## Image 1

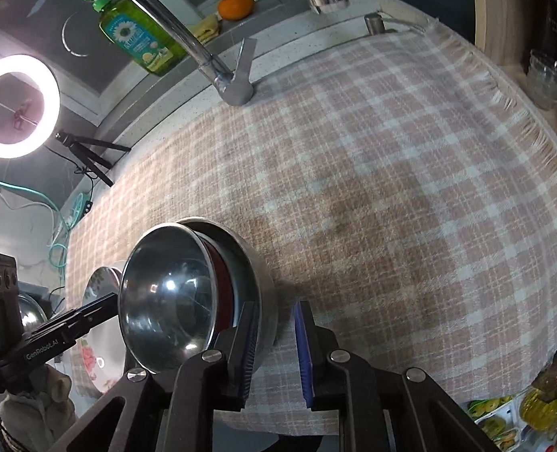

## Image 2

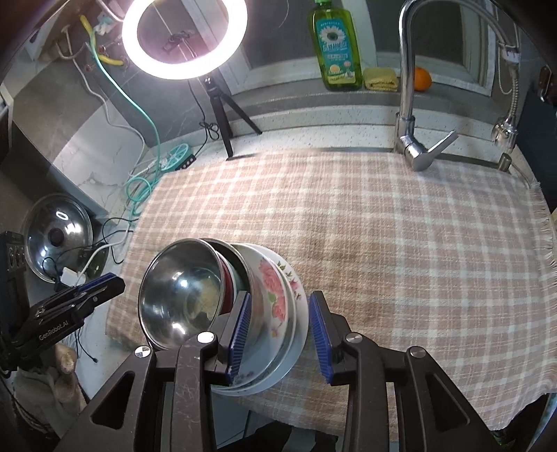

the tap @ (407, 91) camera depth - 9 in
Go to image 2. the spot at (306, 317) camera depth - 9 in
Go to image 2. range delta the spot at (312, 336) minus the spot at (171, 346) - 3 in
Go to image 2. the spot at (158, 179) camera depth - 21 in
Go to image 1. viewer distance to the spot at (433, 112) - 8 in
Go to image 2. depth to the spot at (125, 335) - 12 in
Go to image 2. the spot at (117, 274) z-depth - 17 in
